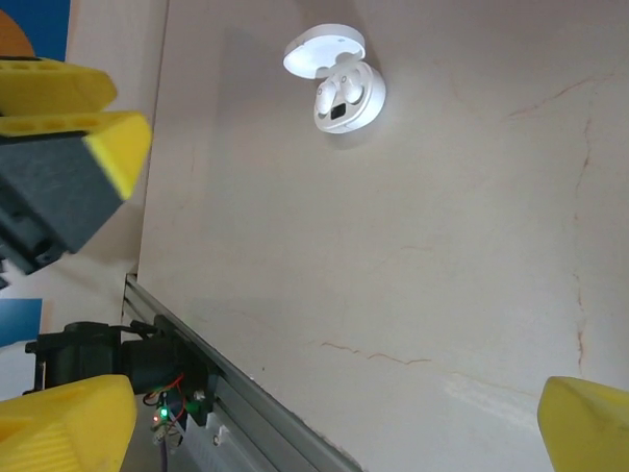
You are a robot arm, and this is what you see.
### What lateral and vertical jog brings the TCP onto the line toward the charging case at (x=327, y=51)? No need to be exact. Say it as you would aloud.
One centimetre left, then seven centimetres up

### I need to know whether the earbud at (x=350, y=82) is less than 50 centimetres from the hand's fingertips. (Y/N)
Y

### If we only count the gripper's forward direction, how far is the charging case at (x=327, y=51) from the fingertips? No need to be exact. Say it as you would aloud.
Twenty-two centimetres

